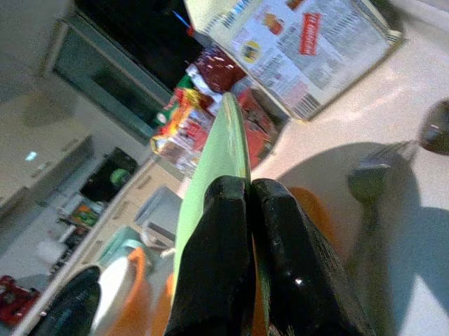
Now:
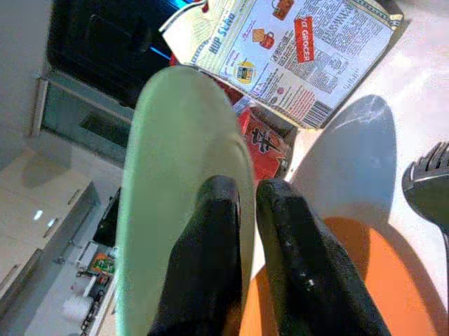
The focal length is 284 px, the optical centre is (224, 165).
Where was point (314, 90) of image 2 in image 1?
[308, 83]
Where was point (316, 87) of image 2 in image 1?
[310, 80]
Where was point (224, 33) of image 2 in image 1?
[239, 10]
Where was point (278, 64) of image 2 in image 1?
[281, 51]
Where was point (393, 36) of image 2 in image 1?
[388, 49]
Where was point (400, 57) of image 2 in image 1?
[389, 69]
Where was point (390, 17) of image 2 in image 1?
[389, 31]
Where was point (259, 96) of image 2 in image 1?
[258, 77]
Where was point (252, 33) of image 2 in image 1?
[264, 17]
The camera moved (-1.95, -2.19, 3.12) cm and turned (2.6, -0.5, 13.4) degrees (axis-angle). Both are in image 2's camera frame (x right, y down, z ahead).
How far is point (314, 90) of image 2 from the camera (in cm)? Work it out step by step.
In image 1: (308, 83)
Lens distortion: small
With the camera's turn undone = (308, 83) rotated by (-2.6, 0.5, -13.4) degrees = (290, 79)
Disparity in x = 290 - 314 = -24 px
Pixels from centre = 290 - 224 = 66 px
Depth = (focal length · move right - pixels from centre · move ahead) / disparity = (284 · (-1.95) - 66 · 3.12) / (-24) = (-553.8 - 205.92) / (-24) = -759.72 / (-24) = 31.7 cm
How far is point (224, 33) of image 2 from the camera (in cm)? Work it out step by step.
In image 1: (239, 10)
Lens distortion: small
With the camera's turn undone = (239, 10) rotated by (-2.6, 0.5, -13.4) degrees = (207, 27)
Disparity in x = 207 - 224 = -17 px
Pixels from centre = 207 - 224 = -17 px
Depth = (focal length · move right - pixels from centre · move ahead) / disparity = (284 · (-1.95) - (-17) · 3.12) / (-17) = (-553.8 - (-53.04)) / (-17) = -500.76 / (-17) = 29.5 cm
